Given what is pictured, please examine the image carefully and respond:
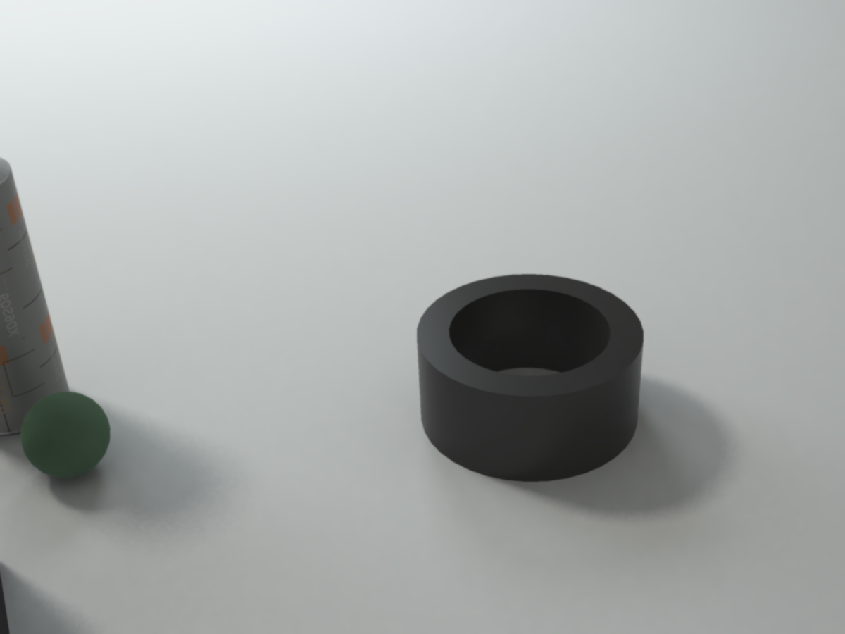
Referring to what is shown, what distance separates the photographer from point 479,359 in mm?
563

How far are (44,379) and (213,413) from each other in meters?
0.08

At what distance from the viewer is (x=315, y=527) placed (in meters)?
0.48

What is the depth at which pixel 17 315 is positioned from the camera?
0.51 m

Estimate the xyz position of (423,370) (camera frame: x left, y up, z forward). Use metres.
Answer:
(0.000, -0.025, 0.509)

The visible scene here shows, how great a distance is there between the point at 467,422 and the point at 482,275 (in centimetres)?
18.4

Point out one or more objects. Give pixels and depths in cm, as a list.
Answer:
- ball (65, 434): 49.1 cm

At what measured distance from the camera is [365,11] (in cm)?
113.8

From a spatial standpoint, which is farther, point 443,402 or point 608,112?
point 608,112

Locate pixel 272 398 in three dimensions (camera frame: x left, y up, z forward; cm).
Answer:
(7.7, -4.2, 56.1)

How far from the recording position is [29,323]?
0.52 m

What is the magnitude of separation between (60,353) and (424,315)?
0.22 meters

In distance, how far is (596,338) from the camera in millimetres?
538

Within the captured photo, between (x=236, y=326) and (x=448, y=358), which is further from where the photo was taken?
(x=236, y=326)

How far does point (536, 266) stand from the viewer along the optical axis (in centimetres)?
66.6

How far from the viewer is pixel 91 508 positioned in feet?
1.62

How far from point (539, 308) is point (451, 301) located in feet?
0.15

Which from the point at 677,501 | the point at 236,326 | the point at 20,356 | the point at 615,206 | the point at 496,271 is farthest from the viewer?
the point at 615,206
